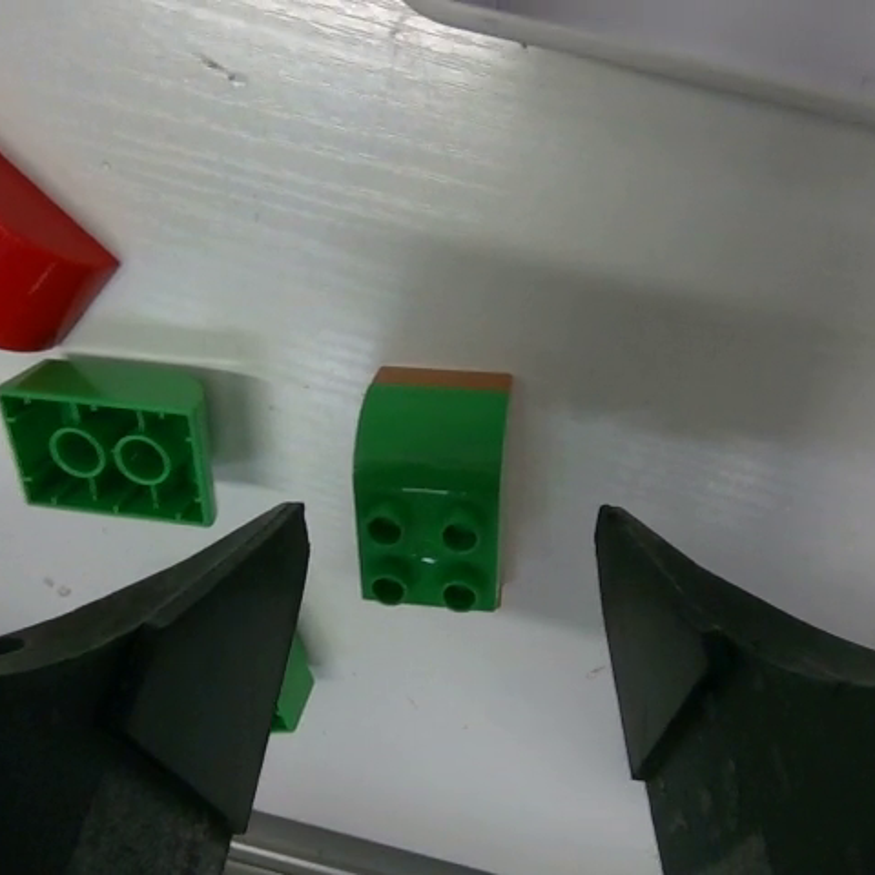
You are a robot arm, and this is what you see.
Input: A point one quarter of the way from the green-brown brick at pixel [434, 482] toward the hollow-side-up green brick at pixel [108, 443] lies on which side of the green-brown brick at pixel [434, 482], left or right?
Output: left
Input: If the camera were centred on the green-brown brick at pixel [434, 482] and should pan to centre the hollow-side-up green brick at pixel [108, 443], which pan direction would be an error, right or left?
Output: right
